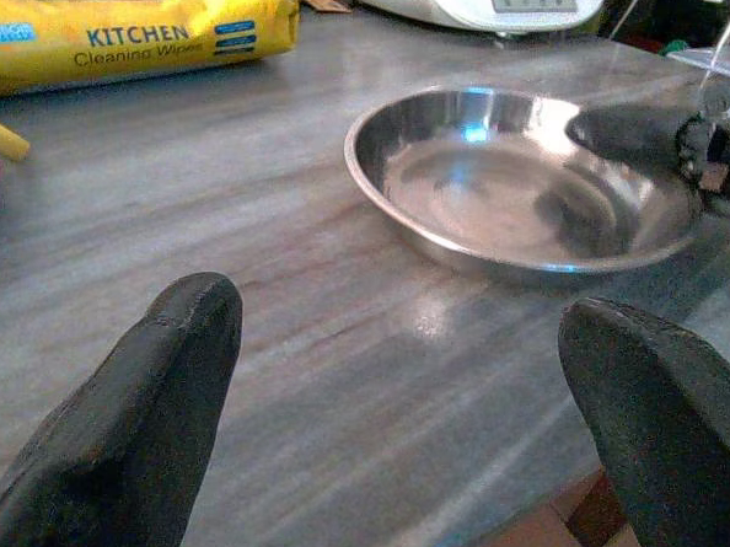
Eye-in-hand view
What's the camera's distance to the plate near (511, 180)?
The depth is 26.4 cm.
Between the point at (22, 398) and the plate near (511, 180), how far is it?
Looks like 23.0 cm.
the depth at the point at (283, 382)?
15.1 cm.
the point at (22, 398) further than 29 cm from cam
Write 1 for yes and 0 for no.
0
